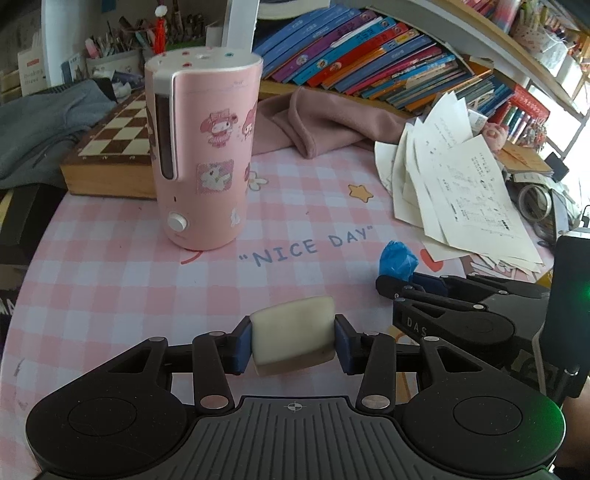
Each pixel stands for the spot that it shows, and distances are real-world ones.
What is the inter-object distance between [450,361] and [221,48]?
0.236 metres

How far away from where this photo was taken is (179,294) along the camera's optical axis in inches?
8.50

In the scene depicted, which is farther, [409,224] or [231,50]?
[409,224]

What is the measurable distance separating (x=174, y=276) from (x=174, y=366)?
153mm

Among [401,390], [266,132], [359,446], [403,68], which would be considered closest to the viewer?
[359,446]

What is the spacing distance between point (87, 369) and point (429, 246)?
379 millimetres

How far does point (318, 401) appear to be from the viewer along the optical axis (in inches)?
2.41

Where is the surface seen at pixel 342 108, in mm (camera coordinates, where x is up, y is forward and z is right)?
(231, 386, 71)

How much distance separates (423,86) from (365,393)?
630 millimetres

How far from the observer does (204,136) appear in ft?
0.511

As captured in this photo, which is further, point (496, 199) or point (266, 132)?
point (496, 199)

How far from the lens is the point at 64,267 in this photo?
19.8 cm

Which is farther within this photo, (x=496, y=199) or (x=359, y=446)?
(x=496, y=199)

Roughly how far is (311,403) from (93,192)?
32.3cm

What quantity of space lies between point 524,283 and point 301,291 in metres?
0.200

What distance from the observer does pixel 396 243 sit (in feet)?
0.752

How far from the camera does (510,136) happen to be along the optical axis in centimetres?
55.4

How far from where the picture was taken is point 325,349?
0.135 metres

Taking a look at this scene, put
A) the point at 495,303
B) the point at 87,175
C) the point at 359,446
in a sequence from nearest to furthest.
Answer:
the point at 359,446 < the point at 495,303 < the point at 87,175

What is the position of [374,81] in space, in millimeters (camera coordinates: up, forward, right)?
(352, 464, 159)

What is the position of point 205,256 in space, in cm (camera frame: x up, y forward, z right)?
(-0.1, 24.3, -8.3)

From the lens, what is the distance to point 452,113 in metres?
0.435

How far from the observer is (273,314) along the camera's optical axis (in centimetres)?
13.7
